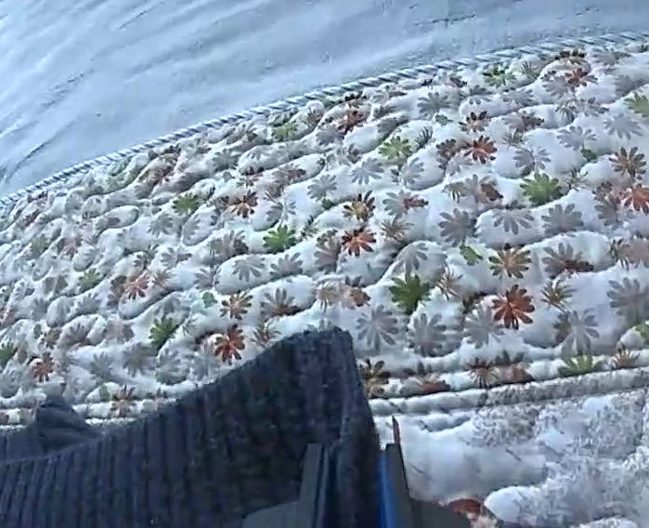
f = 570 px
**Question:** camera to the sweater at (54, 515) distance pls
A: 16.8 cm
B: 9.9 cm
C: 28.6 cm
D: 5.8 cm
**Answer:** A

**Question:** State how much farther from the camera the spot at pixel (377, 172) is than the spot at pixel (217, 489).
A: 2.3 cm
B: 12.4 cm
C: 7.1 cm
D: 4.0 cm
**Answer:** C

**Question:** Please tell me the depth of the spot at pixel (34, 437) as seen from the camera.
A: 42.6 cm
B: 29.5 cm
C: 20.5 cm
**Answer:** C

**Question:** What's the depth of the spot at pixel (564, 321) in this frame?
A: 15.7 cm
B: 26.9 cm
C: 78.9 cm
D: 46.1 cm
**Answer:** A

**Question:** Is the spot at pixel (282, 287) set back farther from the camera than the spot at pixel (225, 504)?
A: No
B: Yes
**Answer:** B

